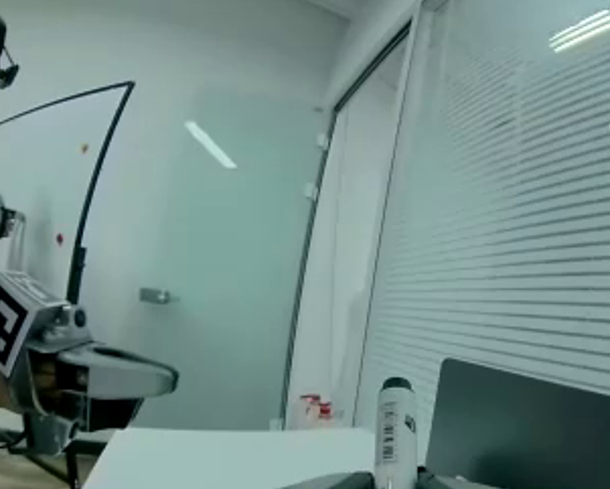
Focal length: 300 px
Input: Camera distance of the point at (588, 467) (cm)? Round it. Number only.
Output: 18
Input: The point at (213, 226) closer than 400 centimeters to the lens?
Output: yes
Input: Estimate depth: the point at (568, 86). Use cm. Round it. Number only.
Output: 40
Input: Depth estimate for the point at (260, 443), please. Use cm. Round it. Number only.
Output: 59
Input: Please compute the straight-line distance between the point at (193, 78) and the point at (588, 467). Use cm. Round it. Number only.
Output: 238
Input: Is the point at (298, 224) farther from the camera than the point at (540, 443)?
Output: yes
